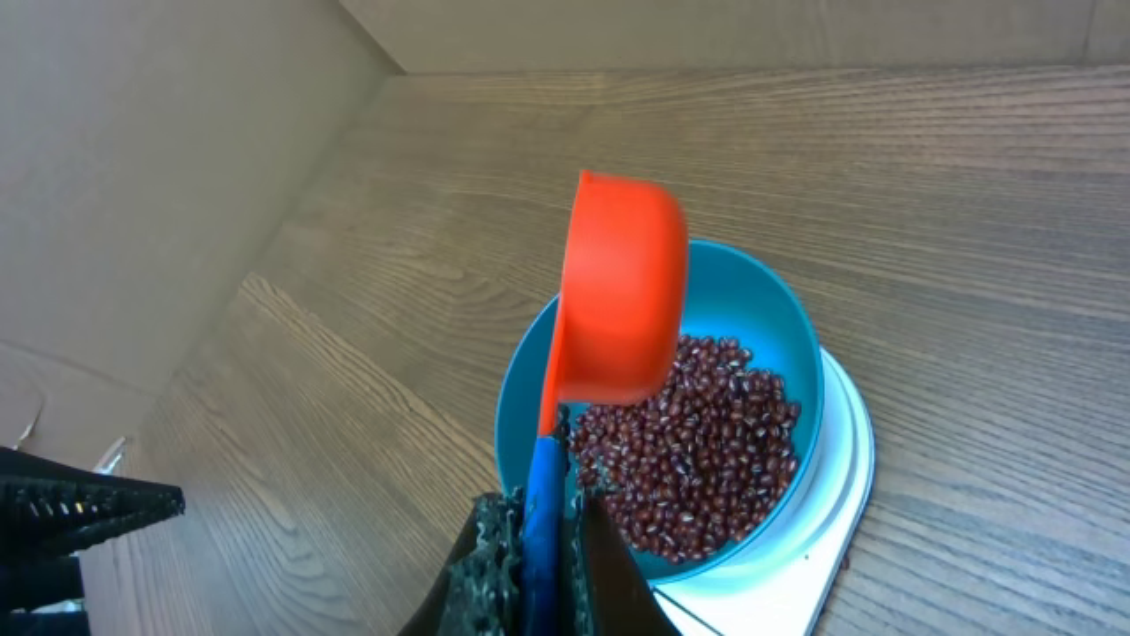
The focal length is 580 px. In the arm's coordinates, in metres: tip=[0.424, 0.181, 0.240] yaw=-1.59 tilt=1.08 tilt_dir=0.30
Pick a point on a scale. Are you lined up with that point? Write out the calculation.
Scale: at (767, 592)
Spot straight below the gripper: (823, 627)
Error right in the image ≈ -0.018 m
Error up in the image ≈ 0.015 m
Image right, in the arm's axes = (cos(yaw), sin(yaw)) = (cos(-1.59), sin(-1.59)) = (-0.019, -1.000)
Image up, in the arm's axes = (-sin(yaw), cos(yaw)) = (1.000, -0.019)
Move = error right × image right + error up × image up = -0.018 × (-0.019, -1.000) + 0.015 × (1.000, -0.019) = (0.015, 0.018) m
Goal = tip + move = (0.424, 0.181) + (0.015, 0.018) = (0.439, 0.199) m
Length of the move = √(0.015² + 0.018²) = 0.023 m
Lined up (within 0.02 m)? 0.023 ≥ 0.02, so no
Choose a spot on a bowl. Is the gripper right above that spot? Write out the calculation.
Bowl: at (744, 302)
Spot straight below the gripper: (823, 627)
Error right in the image ≈ 0.004 m
Error up in the image ≈ 0.148 m
Image right, in the arm's axes = (cos(yaw), sin(yaw)) = (cos(-1.59), sin(-1.59)) = (-0.019, -1.000)
Image up, in the arm's axes = (-sin(yaw), cos(yaw)) = (1.000, -0.019)
Move = error right × image right + error up × image up = 0.004 × (-0.019, -1.000) + 0.148 × (1.000, -0.019) = (0.148, -0.007) m
Goal = tip + move = (0.424, 0.181) + (0.148, -0.007) = (0.572, 0.174) m
Length of the move = √(0.148² + (-0.007)²) = 0.148 m
Lined up (within 0.02 m)? 0.148 ≥ 0.02, so no
